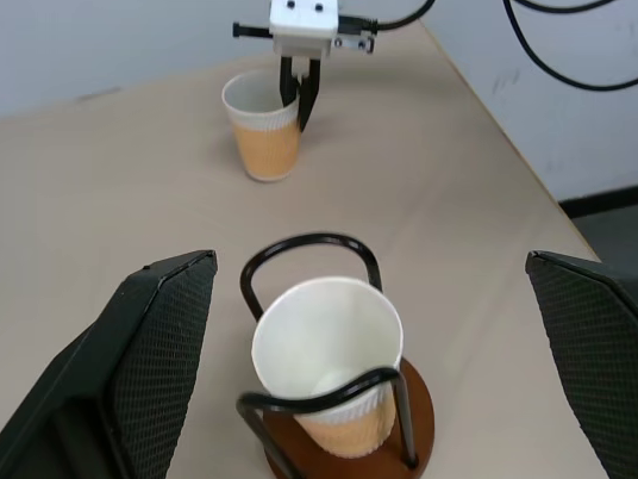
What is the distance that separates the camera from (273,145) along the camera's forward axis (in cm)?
42.1

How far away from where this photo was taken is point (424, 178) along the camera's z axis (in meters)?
0.425

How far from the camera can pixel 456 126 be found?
46.3 centimetres

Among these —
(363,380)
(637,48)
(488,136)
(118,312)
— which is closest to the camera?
(118,312)

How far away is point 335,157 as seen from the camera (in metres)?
0.464

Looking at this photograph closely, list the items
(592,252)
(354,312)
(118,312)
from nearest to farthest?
1. (118,312)
2. (354,312)
3. (592,252)

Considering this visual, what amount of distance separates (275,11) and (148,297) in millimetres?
303

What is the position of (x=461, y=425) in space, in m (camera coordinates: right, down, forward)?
(0.086, 0.113, 0.284)

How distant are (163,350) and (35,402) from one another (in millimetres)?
19

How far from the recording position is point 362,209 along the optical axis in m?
0.413

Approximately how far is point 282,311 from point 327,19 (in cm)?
21.2

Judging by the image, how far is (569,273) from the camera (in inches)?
3.35

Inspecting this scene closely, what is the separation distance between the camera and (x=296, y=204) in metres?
0.431

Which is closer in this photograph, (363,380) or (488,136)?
(363,380)

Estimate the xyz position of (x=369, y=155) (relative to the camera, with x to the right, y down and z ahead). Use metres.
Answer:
(0.049, -0.082, 0.456)

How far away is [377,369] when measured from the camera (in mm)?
178

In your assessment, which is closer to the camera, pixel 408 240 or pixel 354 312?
pixel 354 312

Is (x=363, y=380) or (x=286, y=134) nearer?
(x=363, y=380)

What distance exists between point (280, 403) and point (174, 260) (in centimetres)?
10.6

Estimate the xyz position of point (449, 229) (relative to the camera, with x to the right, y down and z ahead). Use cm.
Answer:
(10.7, -0.8, 38.3)

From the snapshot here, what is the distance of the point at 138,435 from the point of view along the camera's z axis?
6.7cm

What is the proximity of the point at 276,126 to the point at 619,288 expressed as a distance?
36.1 centimetres

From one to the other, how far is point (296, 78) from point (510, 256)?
23.2 centimetres
